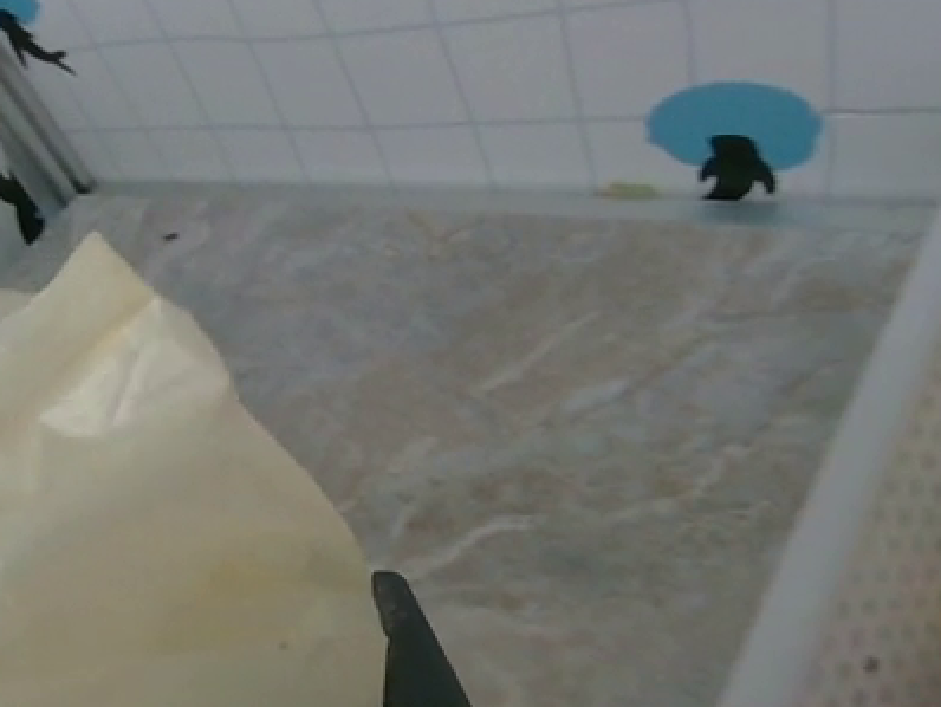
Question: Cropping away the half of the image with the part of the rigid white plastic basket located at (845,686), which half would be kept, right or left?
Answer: left

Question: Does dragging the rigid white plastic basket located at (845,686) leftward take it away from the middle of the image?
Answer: no

